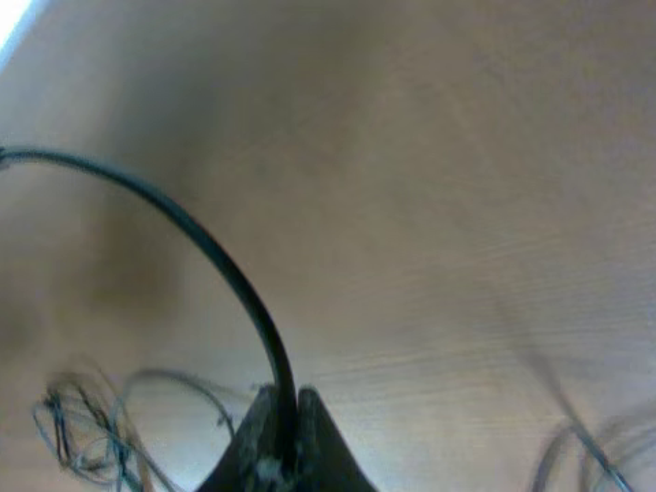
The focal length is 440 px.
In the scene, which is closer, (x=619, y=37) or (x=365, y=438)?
(x=619, y=37)

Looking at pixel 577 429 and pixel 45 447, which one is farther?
pixel 45 447

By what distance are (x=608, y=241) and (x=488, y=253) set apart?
0.051 meters

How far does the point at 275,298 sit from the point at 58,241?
0.296 m

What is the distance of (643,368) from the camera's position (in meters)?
0.208

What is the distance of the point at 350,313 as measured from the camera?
28.2 centimetres

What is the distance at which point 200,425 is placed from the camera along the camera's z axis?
0.376 m

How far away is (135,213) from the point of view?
0.379 m

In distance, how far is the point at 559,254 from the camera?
0.714 ft

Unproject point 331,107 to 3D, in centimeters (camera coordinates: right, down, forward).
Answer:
(0.2, -8.4, 26.8)

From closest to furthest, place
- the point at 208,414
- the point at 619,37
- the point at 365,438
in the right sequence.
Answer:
1. the point at 619,37
2. the point at 365,438
3. the point at 208,414

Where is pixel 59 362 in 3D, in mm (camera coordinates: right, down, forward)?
(-316, 137, 496)

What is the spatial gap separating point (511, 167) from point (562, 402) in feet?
0.389

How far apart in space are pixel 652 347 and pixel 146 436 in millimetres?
413

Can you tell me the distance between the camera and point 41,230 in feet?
1.552

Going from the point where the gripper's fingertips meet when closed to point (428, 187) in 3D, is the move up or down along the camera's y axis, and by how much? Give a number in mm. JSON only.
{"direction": "up", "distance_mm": 66}

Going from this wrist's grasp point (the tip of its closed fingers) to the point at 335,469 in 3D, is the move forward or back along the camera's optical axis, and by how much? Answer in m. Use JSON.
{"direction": "back", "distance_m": 0.034}

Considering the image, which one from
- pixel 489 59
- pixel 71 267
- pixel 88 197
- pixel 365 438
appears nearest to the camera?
pixel 489 59

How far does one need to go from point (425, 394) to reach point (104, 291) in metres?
0.323

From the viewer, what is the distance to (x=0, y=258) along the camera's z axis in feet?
1.775

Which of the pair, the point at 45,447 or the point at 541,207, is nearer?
the point at 541,207

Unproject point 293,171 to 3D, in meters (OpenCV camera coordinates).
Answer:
(-0.023, -0.049, 0.288)

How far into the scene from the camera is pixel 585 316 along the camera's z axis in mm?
216

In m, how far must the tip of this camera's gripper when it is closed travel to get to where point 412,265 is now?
0.172

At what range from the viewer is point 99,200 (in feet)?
1.331

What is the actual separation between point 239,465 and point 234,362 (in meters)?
0.295

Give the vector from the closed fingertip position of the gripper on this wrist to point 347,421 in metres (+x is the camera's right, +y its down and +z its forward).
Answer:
(0.020, 0.082, 0.201)
